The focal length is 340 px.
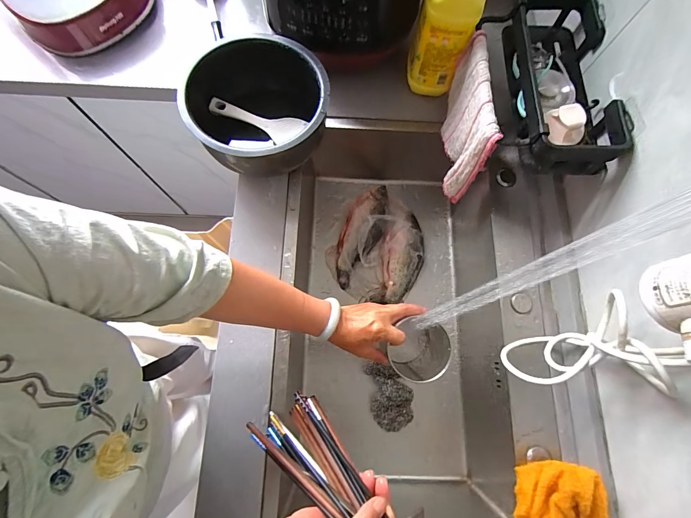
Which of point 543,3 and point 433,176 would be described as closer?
point 543,3

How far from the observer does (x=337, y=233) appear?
800 mm

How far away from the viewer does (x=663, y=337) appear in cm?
41.0

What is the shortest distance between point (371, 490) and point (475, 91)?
0.566 meters

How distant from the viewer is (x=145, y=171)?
1068 mm

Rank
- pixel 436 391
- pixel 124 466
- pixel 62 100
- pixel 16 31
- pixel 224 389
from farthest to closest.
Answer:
1. pixel 16 31
2. pixel 62 100
3. pixel 436 391
4. pixel 224 389
5. pixel 124 466

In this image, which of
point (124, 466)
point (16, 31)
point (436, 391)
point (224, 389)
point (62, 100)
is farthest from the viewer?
point (16, 31)

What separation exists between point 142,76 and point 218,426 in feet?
2.621

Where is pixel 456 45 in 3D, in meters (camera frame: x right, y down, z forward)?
(0.185, -0.357, 0.563)

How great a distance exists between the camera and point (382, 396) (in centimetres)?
68.0

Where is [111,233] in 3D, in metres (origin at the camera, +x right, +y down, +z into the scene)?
(-0.198, -0.021, 0.285)

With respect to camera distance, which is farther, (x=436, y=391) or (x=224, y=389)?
(x=436, y=391)

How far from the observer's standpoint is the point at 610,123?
49.0 cm

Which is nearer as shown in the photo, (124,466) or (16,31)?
(124,466)

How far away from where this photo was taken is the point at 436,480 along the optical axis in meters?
0.661

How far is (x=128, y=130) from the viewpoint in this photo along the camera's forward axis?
0.897m

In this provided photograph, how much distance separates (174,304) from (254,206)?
315 millimetres

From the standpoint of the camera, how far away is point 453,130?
60.8cm

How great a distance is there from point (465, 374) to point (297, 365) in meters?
0.357

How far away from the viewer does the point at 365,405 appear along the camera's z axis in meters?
0.709

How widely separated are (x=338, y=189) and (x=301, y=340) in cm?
37.3

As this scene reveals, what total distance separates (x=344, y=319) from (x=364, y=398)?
29.6cm

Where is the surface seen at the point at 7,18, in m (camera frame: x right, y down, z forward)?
(-1.266, -0.901, 1.262)
